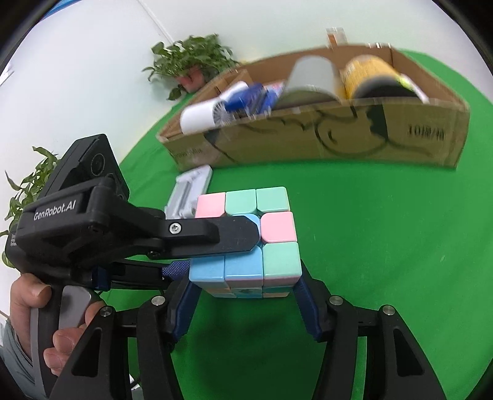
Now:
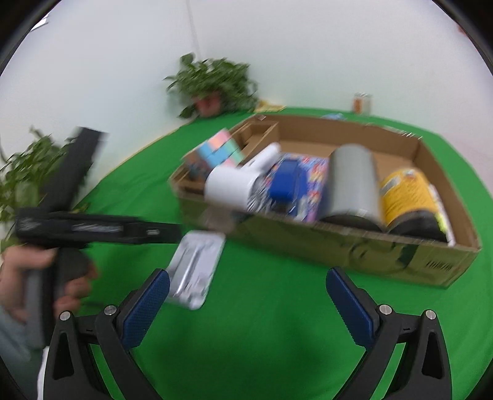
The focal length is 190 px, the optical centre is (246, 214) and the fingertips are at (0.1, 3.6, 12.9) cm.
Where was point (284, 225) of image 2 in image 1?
[246, 125]
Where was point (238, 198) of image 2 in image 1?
[207, 121]
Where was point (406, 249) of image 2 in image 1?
[372, 114]
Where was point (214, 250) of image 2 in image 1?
[201, 178]
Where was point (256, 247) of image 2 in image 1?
[239, 164]
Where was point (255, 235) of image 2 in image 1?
[232, 154]
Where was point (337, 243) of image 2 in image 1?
[299, 127]
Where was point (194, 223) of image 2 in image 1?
[185, 166]
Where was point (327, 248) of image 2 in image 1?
[294, 138]
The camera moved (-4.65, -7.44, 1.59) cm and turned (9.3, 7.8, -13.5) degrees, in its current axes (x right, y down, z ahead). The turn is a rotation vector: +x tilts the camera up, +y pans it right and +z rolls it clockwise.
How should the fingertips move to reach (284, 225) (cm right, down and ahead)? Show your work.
Match in image 1: (246, 125)
Lens distortion: too large to triangulate
Estimated depth ≈ 18.5 cm
Right of the camera = (x - centre x) × depth / focal length = (284 - 246) × 18.5 / 190 = 3.7 cm
Down from the camera = (y - centre y) × depth / focal length = (225 - 214) × 18.5 / 190 = 1.1 cm
From the fingertips = (right, down, depth) - fingertips = (3.7, 1.1, 18.5) - (0.1, 3.6, 12.9) = (3.6, -2.5, 5.6) cm
Would the fingertips close on that exact spot? no
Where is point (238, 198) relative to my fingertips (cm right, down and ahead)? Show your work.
Match in image 1: (207, 121)
Lens distortion: too large to triangulate
Estimated depth ≈ 20.6 cm
Right of the camera = (x - centre x) × depth / focal length = (238 - 246) × 20.6 / 190 = -0.9 cm
Down from the camera = (y - centre y) × depth / focal length = (198 - 214) × 20.6 / 190 = -1.7 cm
From the fingertips = (right, down, depth) - fingertips = (-0.9, -1.7, 20.6) - (0.1, 3.6, 12.9) = (-1.0, -5.3, 7.7) cm
Would the fingertips close on that exact spot? no
